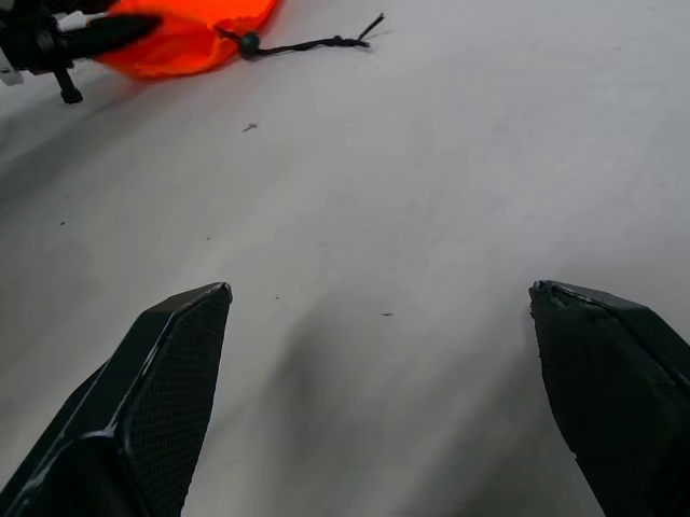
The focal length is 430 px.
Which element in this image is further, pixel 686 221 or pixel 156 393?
pixel 686 221

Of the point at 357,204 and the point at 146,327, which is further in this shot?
the point at 357,204

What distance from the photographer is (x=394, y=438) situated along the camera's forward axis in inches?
4.09

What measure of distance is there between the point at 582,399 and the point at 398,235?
0.080 meters

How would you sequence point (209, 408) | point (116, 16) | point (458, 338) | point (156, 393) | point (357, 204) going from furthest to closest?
point (116, 16) > point (357, 204) > point (458, 338) > point (209, 408) > point (156, 393)

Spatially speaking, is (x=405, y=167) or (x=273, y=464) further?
(x=405, y=167)

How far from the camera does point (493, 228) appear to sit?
134 mm

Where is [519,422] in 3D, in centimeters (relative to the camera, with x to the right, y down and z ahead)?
(4.1, 3.8, 9.7)

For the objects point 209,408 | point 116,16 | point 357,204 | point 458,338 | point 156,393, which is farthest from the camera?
point 116,16

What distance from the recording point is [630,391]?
64 millimetres

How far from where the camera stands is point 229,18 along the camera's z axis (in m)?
0.286

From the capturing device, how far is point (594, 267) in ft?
0.379

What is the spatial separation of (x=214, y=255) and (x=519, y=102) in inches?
5.37

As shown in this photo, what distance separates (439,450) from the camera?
99mm

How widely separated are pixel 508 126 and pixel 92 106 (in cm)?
31.8

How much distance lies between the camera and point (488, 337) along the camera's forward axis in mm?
112

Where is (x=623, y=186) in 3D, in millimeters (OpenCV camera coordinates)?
(88, -22, 129)

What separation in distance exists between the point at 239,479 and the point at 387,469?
38 mm

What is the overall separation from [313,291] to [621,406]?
9.2cm

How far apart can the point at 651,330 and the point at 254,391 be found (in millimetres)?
97

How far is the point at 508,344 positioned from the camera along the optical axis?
0.109 metres

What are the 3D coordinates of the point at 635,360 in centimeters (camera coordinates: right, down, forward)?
(4.5, 1.6, 6.4)

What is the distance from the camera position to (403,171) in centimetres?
16.4
